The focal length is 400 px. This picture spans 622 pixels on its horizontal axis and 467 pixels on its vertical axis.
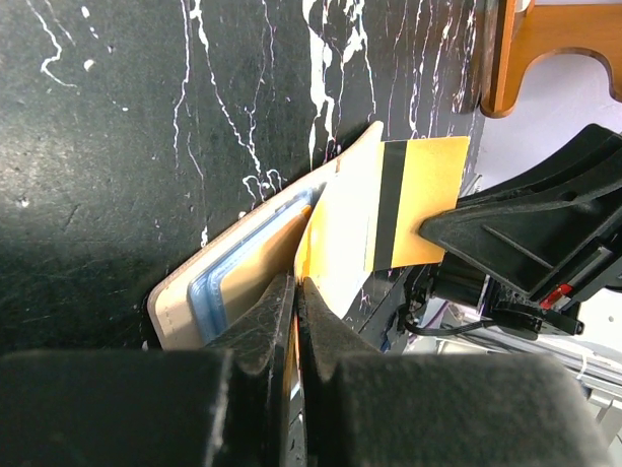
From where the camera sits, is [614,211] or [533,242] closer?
[614,211]

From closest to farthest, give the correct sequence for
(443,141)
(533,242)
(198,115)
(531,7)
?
(198,115), (443,141), (533,242), (531,7)

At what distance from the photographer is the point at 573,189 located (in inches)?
8.71

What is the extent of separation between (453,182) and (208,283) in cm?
16.2

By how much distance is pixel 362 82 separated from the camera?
0.191m

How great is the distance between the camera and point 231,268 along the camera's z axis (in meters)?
0.128

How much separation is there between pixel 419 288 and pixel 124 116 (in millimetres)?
385

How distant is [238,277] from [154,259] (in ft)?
0.112

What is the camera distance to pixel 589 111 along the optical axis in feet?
1.906

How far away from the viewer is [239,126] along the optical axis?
12.1 cm

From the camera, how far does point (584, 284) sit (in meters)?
0.234

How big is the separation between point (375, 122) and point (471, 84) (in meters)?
0.280

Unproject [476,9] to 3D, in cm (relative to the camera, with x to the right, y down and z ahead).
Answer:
(15.2, -20.6, 36.8)

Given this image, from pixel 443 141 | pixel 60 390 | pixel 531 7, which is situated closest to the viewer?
pixel 60 390

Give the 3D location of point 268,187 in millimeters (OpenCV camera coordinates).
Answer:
(-15, -16, 142)

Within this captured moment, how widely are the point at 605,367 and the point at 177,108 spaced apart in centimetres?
82.0

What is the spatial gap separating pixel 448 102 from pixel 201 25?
0.310 m

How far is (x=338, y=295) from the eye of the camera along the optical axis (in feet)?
0.721

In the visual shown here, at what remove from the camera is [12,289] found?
0.074m

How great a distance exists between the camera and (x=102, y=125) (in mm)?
82

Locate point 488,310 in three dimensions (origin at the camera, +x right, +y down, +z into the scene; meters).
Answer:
(0.187, 0.081, 0.421)

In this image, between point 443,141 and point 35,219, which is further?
point 443,141

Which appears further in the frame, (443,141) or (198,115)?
(443,141)
